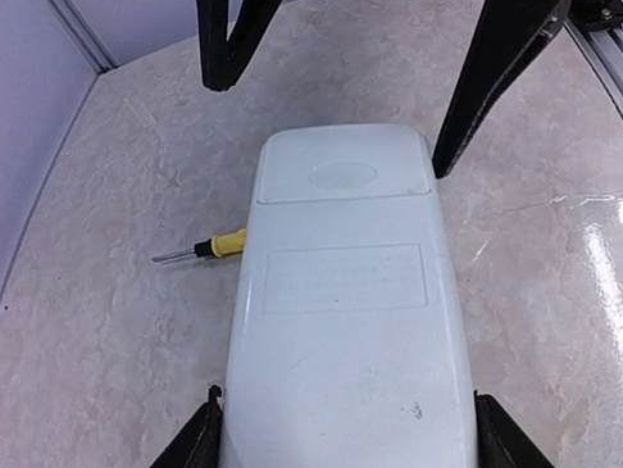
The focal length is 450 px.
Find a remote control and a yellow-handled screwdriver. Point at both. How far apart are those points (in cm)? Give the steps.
Remote control: pixel (345, 327), depth ≈ 9.4 cm
Yellow-handled screwdriver: pixel (213, 248), depth ≈ 36.9 cm
Offset in the image plane ≈ 10.8 cm
Depth offset = 36.9 - 9.4 = 27.5 cm
Distance = sqrt(offset in the image plane^2 + depth offset^2) = sqrt(10.8^2 + 27.5^2) = 29.5 cm
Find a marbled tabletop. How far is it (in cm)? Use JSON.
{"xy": [595, 300], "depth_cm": 26.1}
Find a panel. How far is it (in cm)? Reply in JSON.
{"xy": [341, 164], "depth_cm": 12.9}
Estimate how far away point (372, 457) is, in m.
0.074
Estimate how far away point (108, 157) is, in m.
0.540
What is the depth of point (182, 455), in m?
0.068
